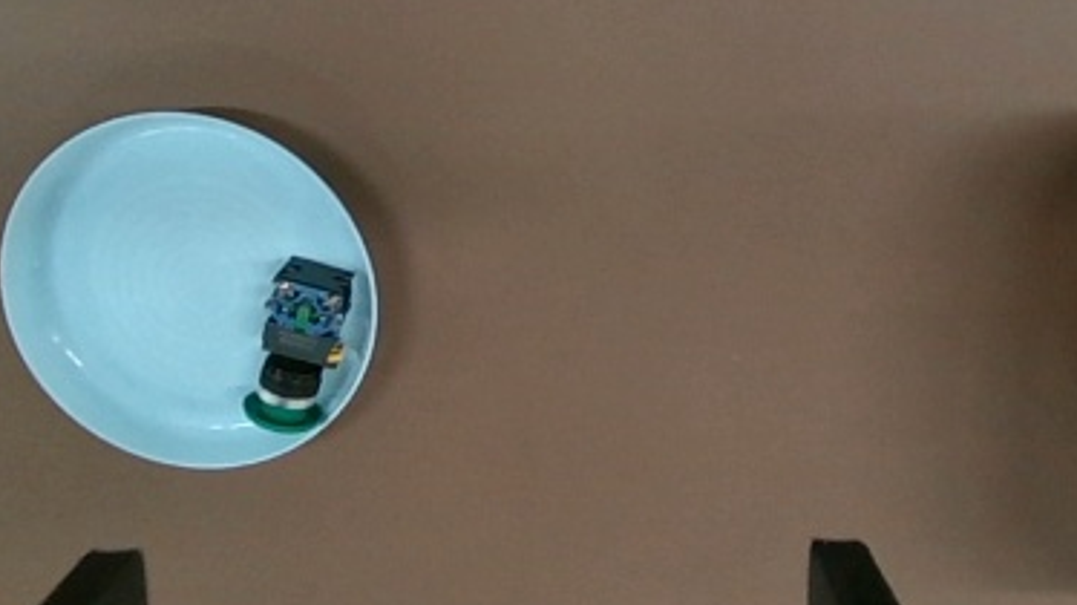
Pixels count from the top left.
distance from camera to the light blue plate at 148,237 - 54.7 centimeters
the light blue plate at 148,237 width - 18.4 centimeters
